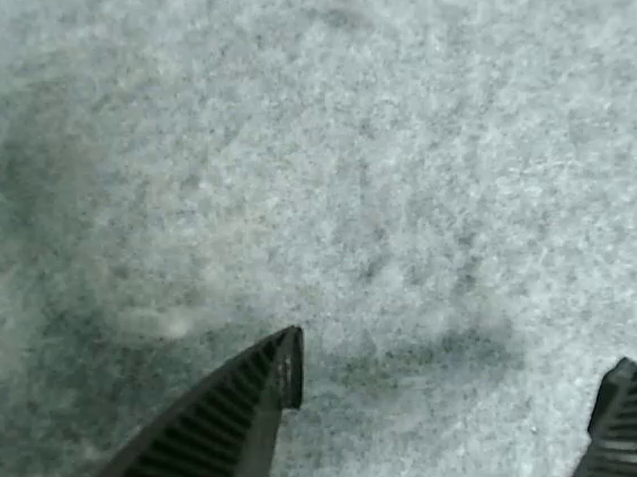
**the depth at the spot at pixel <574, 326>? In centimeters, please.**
Approx. 13.5 cm.

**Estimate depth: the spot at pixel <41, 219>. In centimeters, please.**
Approx. 14.7 cm.

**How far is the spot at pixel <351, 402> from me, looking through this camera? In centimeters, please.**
Approx. 13.4 cm.

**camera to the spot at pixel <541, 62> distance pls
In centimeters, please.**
Approx. 15.4 cm.

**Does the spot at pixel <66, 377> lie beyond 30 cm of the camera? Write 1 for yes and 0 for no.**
0

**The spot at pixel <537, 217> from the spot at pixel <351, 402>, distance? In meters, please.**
Approx. 0.073 m.

